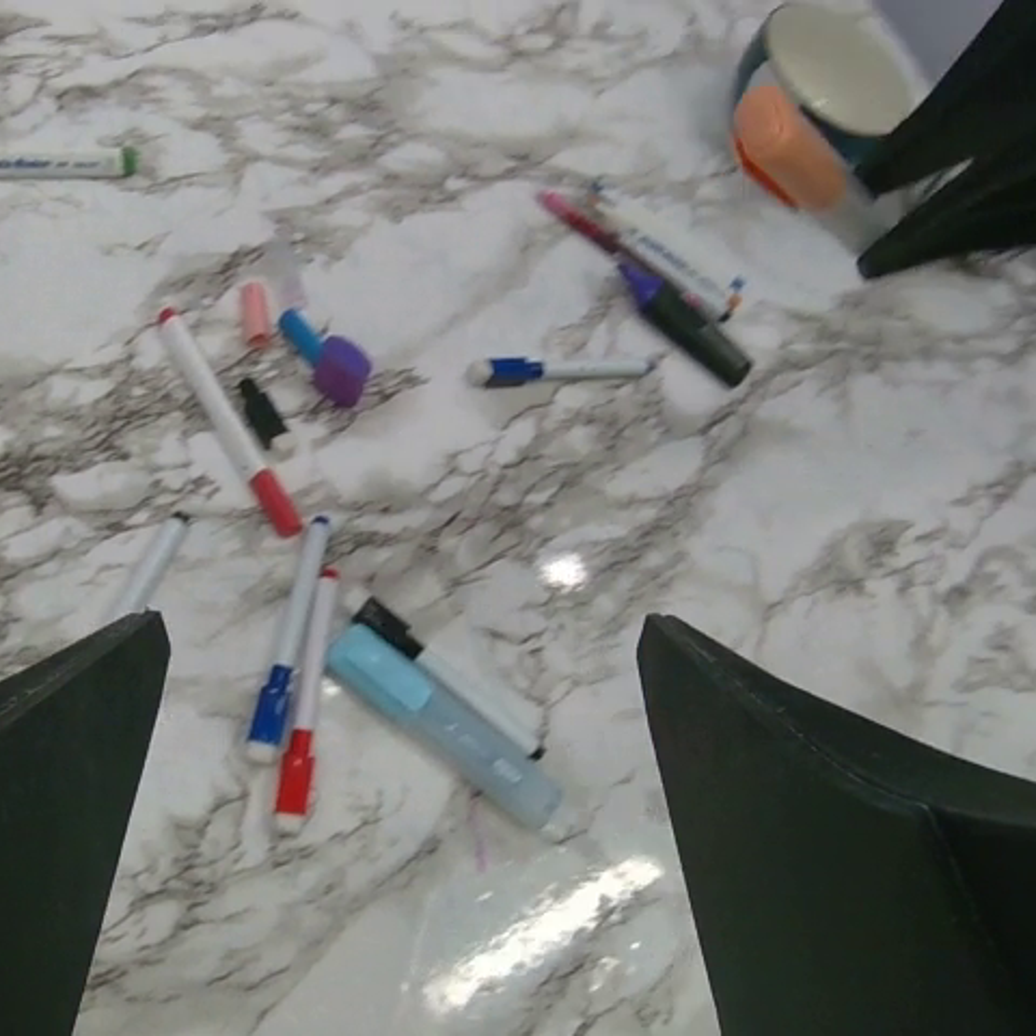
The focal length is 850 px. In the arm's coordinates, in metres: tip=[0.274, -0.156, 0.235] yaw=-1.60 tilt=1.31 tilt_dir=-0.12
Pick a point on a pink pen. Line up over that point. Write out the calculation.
Pink pen: at (298, 760)
Where the gripper would land: (253, 788)
Offset right in the image ≈ 0.016 m
Offset up in the image ≈ 0.010 m
Image right, in the arm's axes = (cos(yaw), sin(yaw)) = (cos(-1.60), sin(-1.60)) = (-0.029, -1.000)
Image up, in the arm's axes = (-sin(yaw), cos(yaw)) = (1.000, -0.029)
Move = offset right × image right + offset up × image up = 0.016 × (-0.029, -1.000) + 0.010 × (1.000, -0.029) = (0.010, -0.016) m
New position = tip + move = (0.274, -0.156) + (0.010, -0.016) = (0.284, -0.172) m
Distance to move = √(0.010² + (-0.016)²) = 0.019 m
Lined up before the move (within 0.02 m)? 0.019 < 0.02, so yes
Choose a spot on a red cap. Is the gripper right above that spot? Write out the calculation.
Red cap: at (266, 486)
Where the gripper would land: (253, 788)
Offset right in the image ≈ -0.006 m
Offset up in the image ≈ 0.128 m
Image right, in the arm's axes = (cos(yaw), sin(yaw)) = (cos(-1.60), sin(-1.60)) = (-0.029, -1.000)
Image up, in the arm's axes = (-sin(yaw), cos(yaw)) = (1.000, -0.029)
Move = offset right × image right + offset up × image up = -0.006 × (-0.029, -1.000) + 0.128 × (1.000, -0.029) = (0.128, 0.002) m
New position = tip + move = (0.274, -0.156) + (0.128, 0.002) = (0.402, -0.154) m
Distance to move = √(0.128² + 0.002²) = 0.128 m
Lined up (within 0.02 m)? 0.128 ≥ 0.02, so no
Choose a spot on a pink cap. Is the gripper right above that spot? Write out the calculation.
Pink cap: at (255, 329)
Where the gripper would land: (253, 788)
Offset right in the image ≈ -0.018 m
Offset up in the image ≈ 0.210 m
Image right, in the arm's axes = (cos(yaw), sin(yaw)) = (cos(-1.60), sin(-1.60)) = (-0.029, -1.000)
Image up, in the arm's axes = (-sin(yaw), cos(yaw)) = (1.000, -0.029)
Move = offset right × image right + offset up × image up = -0.018 × (-0.029, -1.000) + 0.210 × (1.000, -0.029) = (0.211, 0.012) m
New position = tip + move = (0.274, -0.156) + (0.211, 0.012) = (0.485, -0.144) m
Distance to move = √(0.211² + 0.012²) = 0.211 m
Lined up (within 0.02 m)? 0.211 ≥ 0.02, so no
